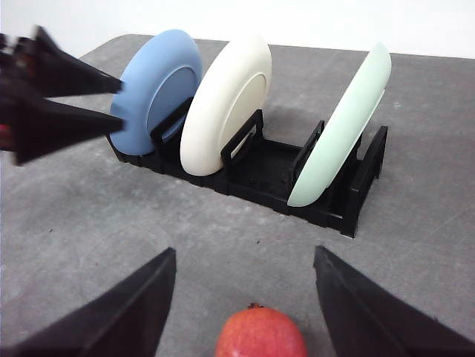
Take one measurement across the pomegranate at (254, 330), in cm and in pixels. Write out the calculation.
Actual size ≈ 6.3 cm
Edges: (222, 330), (298, 330)
Apparent size = 298 - 222 = 76 px
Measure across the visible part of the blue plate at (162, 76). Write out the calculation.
Actual size ≈ 17.5 cm
Edges: (113, 144), (191, 38)
Apparent size = √((191 - 113)² + (144 - 38)²) = 132 px
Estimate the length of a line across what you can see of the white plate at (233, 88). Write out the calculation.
Actual size ≈ 17.0 cm
Edges: (183, 166), (264, 43)
Apparent size = √((264 - 183)² + (166 - 43)²) = 147 px
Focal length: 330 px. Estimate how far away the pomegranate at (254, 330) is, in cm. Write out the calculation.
Depth = focal length · actual size / apparent size = 330 · 6.3 / 76 = 27.4 cm
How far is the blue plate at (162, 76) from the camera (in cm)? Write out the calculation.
Depth = focal length · actual size / apparent size = 330 · 17.5 / 132 = 43.8 cm
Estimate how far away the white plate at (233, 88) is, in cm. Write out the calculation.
Depth = focal length · actual size / apparent size = 330 · 17.0 / 147 = 38.2 cm
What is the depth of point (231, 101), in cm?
36.8
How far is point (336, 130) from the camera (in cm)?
28.7
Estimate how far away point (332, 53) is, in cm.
71.8
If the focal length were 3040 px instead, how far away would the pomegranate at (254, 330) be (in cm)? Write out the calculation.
Depth = focal length · actual size / apparent size = 3040 · 6.3 / 76 = 252.0 cm
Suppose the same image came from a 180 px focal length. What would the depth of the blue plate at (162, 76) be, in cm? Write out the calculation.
Depth = focal length · actual size / apparent size = 180 · 17.5 / 132 = 23.9 cm
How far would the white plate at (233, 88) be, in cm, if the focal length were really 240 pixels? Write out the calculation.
Depth = focal length · actual size / apparent size = 240 · 17.0 / 147 = 27.8 cm
